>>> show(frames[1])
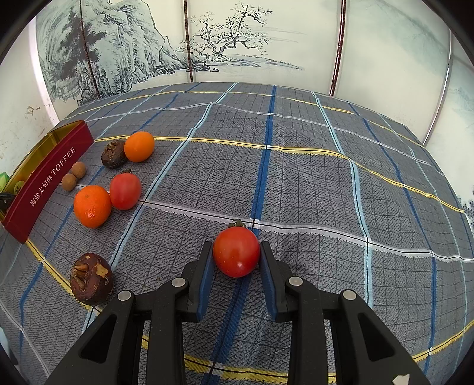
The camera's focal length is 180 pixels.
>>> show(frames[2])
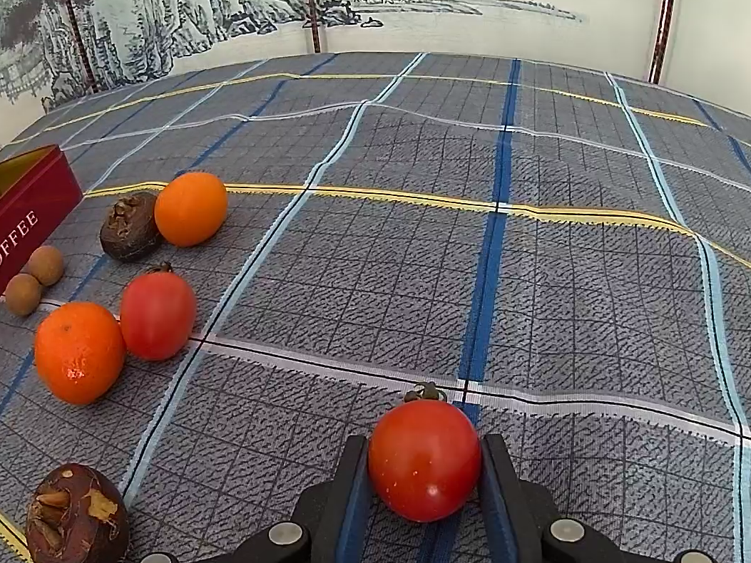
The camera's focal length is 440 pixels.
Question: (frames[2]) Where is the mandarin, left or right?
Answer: left

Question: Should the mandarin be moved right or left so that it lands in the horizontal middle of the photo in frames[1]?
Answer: right

